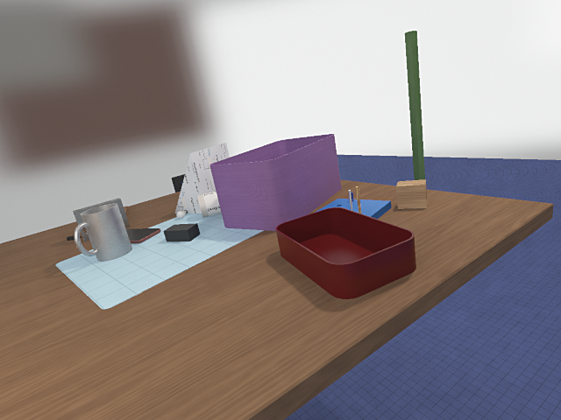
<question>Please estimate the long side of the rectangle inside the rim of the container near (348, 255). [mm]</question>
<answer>201 mm.</answer>
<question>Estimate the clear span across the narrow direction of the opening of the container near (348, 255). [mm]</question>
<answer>130 mm.</answer>
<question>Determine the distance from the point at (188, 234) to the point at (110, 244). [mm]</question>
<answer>156 mm.</answer>
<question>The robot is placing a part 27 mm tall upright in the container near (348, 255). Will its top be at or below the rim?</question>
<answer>Yes.</answer>
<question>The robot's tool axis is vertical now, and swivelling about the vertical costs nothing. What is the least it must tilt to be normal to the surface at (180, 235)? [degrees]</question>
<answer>90 degrees.</answer>
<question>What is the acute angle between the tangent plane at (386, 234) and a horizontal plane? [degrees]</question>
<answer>90 degrees.</answer>
